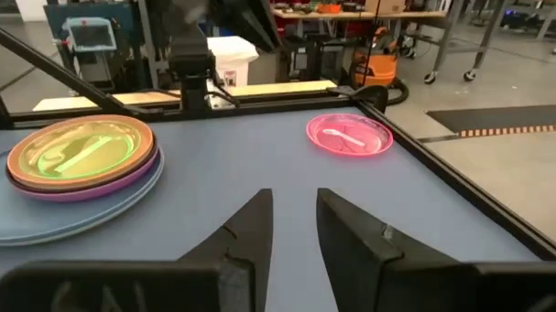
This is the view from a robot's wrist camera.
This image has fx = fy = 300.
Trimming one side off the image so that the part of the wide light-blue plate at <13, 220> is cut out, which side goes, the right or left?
left
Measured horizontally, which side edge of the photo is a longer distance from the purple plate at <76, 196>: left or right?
right
